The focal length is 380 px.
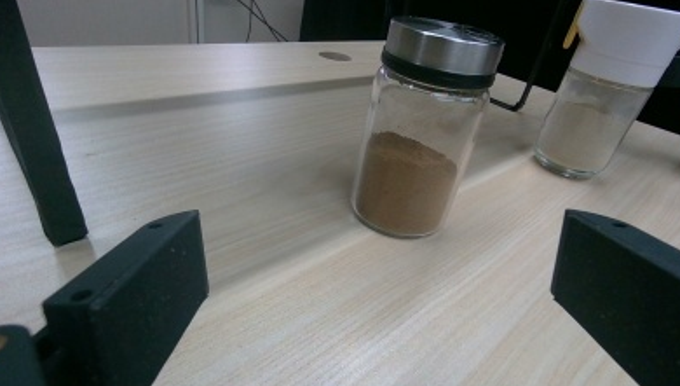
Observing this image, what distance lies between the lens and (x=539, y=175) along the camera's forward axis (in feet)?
1.194

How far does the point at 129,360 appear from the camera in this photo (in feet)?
0.212

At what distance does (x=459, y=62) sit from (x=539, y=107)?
1.587 feet

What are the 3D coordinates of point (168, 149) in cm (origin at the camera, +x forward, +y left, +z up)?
(30.2, 13.6, 3.4)

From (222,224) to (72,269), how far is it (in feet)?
0.256

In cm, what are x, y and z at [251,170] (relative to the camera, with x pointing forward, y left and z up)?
(29.4, 6.8, 1.7)

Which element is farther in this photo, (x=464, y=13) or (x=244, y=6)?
(x=244, y=6)

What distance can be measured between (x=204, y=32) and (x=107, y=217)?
160.5 centimetres

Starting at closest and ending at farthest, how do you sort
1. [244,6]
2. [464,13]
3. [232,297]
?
[232,297] → [464,13] → [244,6]

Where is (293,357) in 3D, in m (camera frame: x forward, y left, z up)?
(0.166, 0.020, -0.072)

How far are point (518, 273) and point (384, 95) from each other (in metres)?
0.140

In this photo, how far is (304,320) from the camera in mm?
183

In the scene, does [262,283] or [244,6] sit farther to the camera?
[244,6]

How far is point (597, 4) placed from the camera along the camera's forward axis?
0.991ft

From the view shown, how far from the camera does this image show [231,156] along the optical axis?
0.306m

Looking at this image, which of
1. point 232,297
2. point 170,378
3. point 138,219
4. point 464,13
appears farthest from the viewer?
point 464,13

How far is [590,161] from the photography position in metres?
0.345

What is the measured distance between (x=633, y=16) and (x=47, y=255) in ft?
1.371

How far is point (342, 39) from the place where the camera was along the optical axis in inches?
60.52

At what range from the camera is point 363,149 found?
0.771 feet

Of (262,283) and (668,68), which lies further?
(668,68)

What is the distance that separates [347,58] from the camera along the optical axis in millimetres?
649

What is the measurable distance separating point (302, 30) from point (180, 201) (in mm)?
1478
